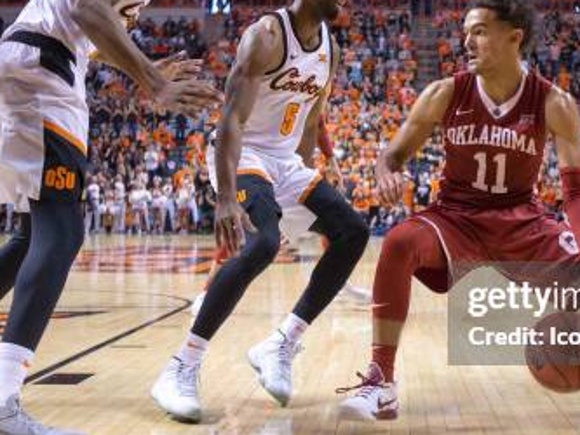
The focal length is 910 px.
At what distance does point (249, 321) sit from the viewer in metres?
6.52

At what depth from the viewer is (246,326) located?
6.25 m

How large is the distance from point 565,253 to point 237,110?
1423 millimetres

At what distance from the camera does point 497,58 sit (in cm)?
376

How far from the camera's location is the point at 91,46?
10.8 ft

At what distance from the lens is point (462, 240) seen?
362 centimetres

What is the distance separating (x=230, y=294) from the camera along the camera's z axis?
12.0 ft

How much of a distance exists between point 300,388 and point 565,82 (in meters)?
21.3

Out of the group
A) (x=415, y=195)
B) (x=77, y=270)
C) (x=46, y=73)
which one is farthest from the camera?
(x=415, y=195)

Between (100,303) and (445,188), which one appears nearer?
(445,188)

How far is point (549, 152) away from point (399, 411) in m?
18.5

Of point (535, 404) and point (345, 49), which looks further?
point (345, 49)

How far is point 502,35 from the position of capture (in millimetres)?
3749

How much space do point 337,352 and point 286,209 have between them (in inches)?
54.2

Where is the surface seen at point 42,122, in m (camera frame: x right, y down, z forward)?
(-0.82, -0.32, 3.10)

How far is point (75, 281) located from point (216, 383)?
5.55 metres

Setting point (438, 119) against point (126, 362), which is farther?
point (126, 362)

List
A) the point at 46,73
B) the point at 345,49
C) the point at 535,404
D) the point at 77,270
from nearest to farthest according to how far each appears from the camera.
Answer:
the point at 46,73, the point at 535,404, the point at 77,270, the point at 345,49

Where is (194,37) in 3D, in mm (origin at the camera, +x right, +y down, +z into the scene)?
(-2821, -5332, 27099)

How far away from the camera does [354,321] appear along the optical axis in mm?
6571

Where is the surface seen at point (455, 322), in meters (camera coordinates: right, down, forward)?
(1.20, 0.77, 6.59)

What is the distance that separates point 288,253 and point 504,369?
9.57 m

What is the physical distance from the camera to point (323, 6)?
13.1 ft
